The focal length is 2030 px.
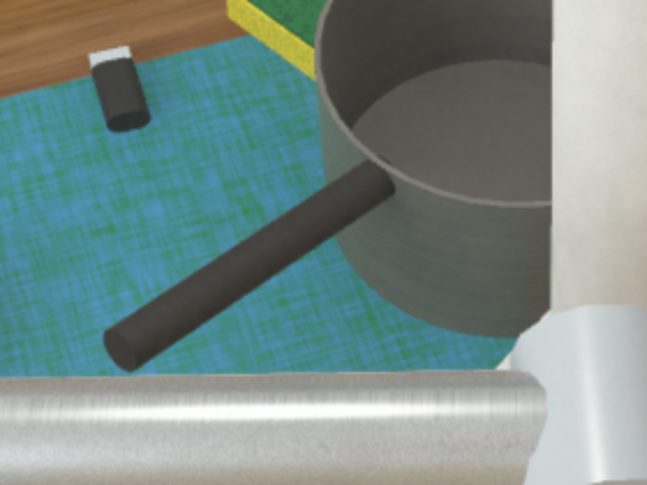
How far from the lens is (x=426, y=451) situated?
0.594m

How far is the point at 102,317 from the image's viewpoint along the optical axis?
3.509 ft

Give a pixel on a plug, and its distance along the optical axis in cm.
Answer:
[119, 91], 114.3 cm

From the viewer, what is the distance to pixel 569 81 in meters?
0.685

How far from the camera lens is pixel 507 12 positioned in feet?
3.723

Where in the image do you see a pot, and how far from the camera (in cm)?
[444, 116], 114.0 cm

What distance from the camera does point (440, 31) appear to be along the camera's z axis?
44.82 inches
